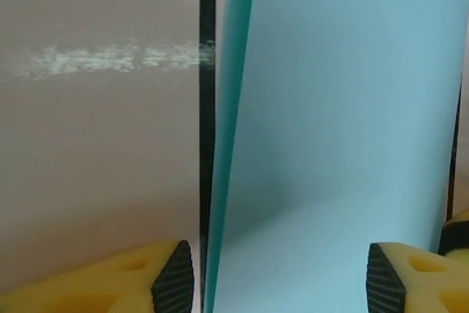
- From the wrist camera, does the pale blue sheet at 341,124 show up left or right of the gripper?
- Right
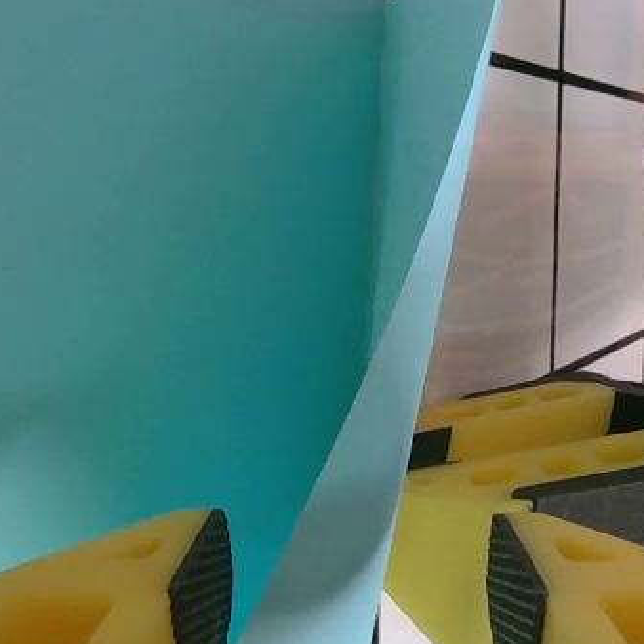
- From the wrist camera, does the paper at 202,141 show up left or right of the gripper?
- Left
